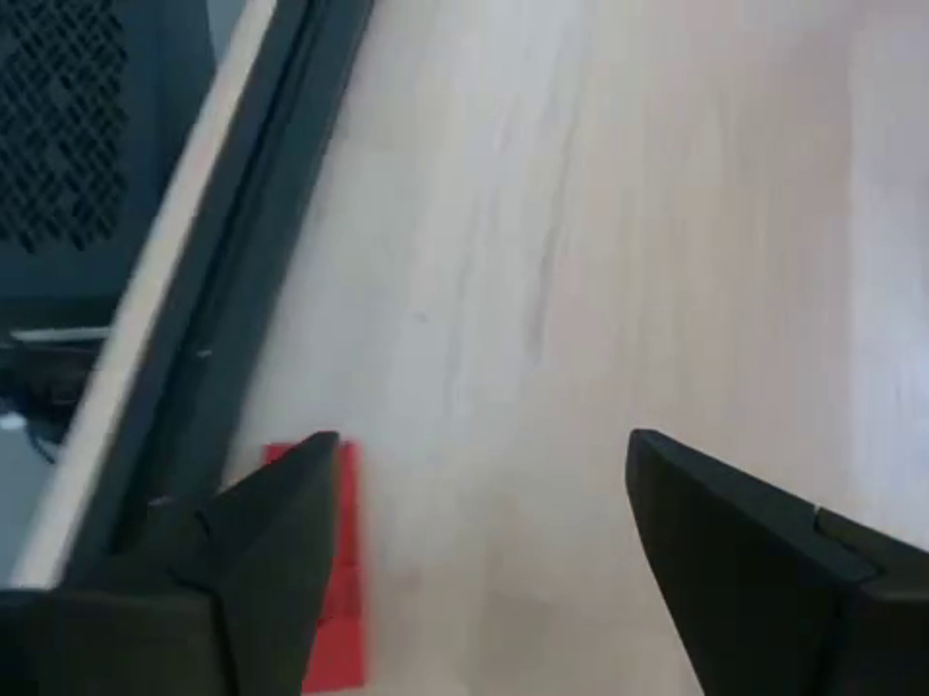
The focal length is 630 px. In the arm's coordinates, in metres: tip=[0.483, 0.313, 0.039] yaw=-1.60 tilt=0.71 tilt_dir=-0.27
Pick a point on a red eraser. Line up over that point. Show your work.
Red eraser: at (337, 656)
Going straight down, the gripper lands at: (452, 484)
Error right in the picture ≈ -0.023 m
Error up in the picture ≈ -0.034 m
Picture right, in the arm's axes = (cos(yaw), sin(yaw)) = (cos(-1.60), sin(-1.60)) = (-0.029, -1.000)
Picture up, in the arm's axes = (-sin(yaw), cos(yaw)) = (1.000, -0.029)
Move = error right × picture right + error up × picture up = -0.023 × (-0.029, -1.000) + (-0.034) × (1.000, -0.029) = (-0.033, 0.024) m
Target = tip + move = (0.483, 0.313) + (-0.033, 0.024) = (0.450, 0.337) m
Length of the move = √((-0.033)² + 0.024²) = 0.041 m
Lined up before moving (within 0.02 m)? 0.041 ≥ 0.02, so no
